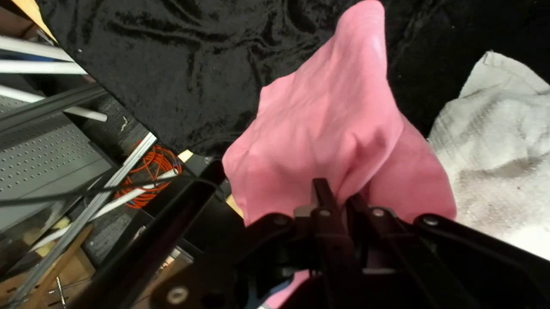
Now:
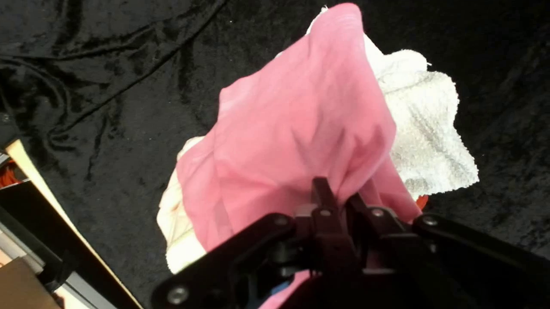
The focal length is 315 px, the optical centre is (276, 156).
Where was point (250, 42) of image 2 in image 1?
[417, 91]
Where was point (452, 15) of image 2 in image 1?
out of view
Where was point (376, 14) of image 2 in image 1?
[537, 49]
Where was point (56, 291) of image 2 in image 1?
hidden
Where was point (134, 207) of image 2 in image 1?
hidden
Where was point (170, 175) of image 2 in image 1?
hidden
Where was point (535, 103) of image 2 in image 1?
out of view
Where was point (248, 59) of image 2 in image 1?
[416, 106]
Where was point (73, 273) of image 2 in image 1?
hidden
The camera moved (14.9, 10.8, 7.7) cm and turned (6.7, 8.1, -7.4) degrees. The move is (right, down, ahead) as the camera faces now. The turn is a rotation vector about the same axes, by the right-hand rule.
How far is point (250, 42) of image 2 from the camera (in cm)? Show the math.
Same point in image 1: (417, 91)
Lens distortion: small
Without the rotation = (417, 91) rotated by (-6.7, -8.1, 7.4) degrees = (369, 146)
Shift in x = 369 - 250 = 119 px
Pixels from centre = 369 - 276 = 93 px
Depth = (focal length * move right - pixels from centre * move ahead) / shift = (315 * 14.9 - 93 * 7.7) / 119 = (4693.5 - 716.1) / 119 = 3977.4 / 119 = 33.4 cm
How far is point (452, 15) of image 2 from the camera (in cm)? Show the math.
Same point in image 1: out of view, so can't triangulate
Depth by eye ≈ 33.3 cm
